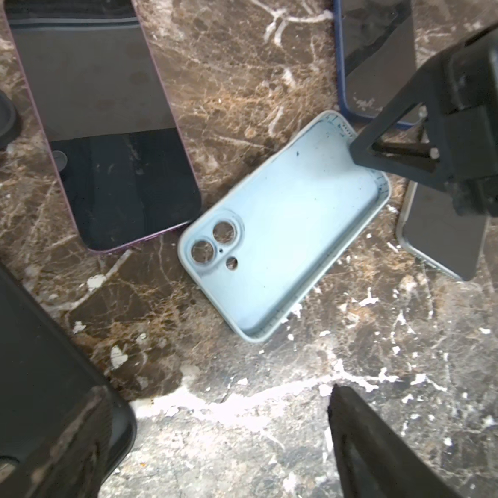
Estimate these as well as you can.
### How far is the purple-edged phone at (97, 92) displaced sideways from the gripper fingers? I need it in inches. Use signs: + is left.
2.6

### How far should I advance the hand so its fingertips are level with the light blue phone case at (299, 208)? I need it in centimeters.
11.8

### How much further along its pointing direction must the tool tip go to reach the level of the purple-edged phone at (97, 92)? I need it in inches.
4.7

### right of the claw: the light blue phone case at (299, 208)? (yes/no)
yes

